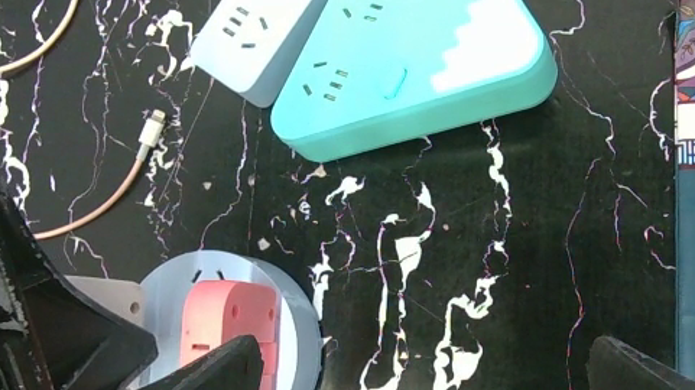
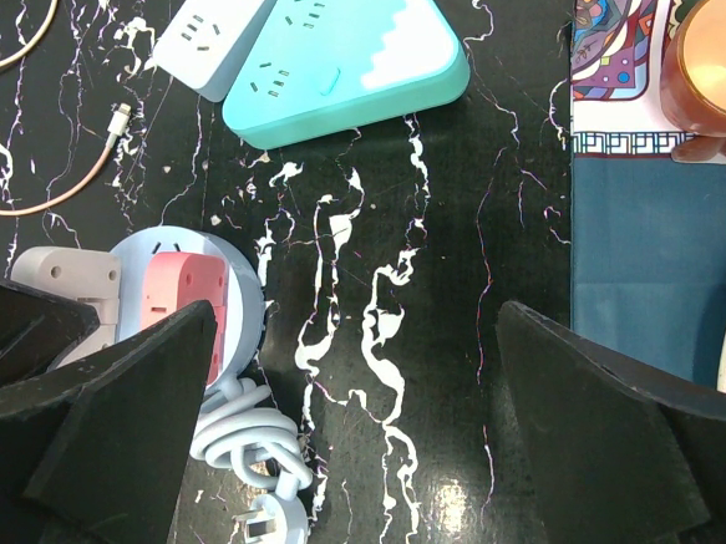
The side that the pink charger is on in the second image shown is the left.
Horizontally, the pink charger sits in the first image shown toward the left.
